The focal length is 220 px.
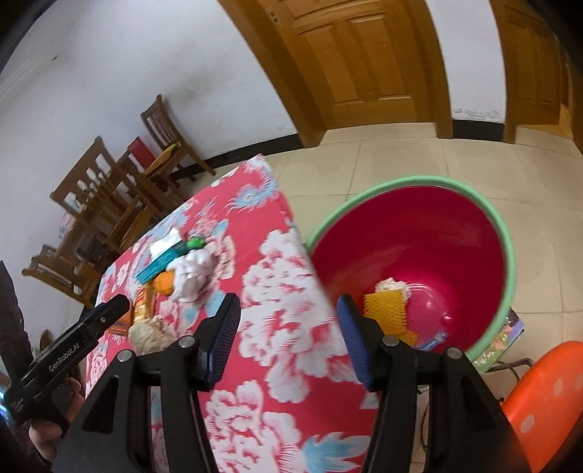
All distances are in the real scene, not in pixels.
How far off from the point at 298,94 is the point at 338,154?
477mm

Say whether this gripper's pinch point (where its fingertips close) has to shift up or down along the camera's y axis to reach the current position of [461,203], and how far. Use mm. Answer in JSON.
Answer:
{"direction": "up", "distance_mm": 82}

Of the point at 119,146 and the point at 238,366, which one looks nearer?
the point at 238,366

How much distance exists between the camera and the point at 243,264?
26.2cm

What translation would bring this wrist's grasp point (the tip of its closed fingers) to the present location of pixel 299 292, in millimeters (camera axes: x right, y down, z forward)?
(8, 12, 77)

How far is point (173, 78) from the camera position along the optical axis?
1.209 m

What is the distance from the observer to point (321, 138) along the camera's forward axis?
147.2 cm

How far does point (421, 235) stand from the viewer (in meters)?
0.306

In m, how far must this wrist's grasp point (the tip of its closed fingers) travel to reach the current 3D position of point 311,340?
0.066

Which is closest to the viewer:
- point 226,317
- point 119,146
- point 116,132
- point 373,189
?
point 226,317

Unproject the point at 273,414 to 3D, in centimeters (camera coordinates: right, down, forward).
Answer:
(-1.4, 14.4, 14.5)

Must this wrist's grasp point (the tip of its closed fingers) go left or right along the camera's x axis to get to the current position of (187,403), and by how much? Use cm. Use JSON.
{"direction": "left", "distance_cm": 3.0}

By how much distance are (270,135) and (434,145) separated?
1.112 meters

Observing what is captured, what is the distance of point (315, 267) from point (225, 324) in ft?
0.655

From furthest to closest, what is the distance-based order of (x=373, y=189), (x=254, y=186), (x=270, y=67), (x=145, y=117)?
(x=145, y=117) → (x=270, y=67) → (x=254, y=186) → (x=373, y=189)

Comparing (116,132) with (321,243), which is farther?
(116,132)

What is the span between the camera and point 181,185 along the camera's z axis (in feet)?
7.247

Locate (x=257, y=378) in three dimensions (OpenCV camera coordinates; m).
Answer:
(-0.028, 0.122, 0.170)

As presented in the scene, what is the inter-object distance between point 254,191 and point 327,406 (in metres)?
0.307

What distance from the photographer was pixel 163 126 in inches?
60.92

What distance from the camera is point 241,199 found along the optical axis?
353mm

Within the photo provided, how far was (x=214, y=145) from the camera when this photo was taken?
175.3 cm

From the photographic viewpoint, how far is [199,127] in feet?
5.265

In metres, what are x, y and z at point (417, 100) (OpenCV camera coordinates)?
(0.790, -0.874, 1.022)

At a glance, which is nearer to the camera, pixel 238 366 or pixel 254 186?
pixel 238 366

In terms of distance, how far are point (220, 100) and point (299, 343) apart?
66.02 inches

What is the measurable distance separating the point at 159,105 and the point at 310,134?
4.152ft
